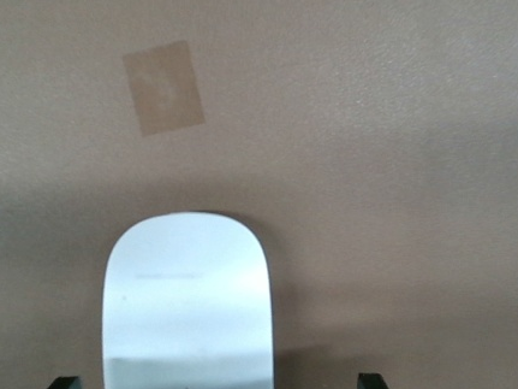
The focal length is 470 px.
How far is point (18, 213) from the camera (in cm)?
17.0
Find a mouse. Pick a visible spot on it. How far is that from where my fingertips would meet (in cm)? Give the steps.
Where the fingertips would meet: at (222, 384), depth: about 16.4 cm
Mouse: at (188, 293), depth: about 16.0 cm
Ahead = object depth - fingertip depth = 16.0 - 16.4 = -0.4 cm
Right of the fingertips: about -1.1 cm
Down from the fingertips: about -3.3 cm
Distance = sqrt(ahead^2 + right^2 + down^2) = sqrt((-0.4)^2 + (-1.1)^2 + (-3.3)^2) = 3.5 cm
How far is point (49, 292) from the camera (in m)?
0.17
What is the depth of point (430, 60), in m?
0.16
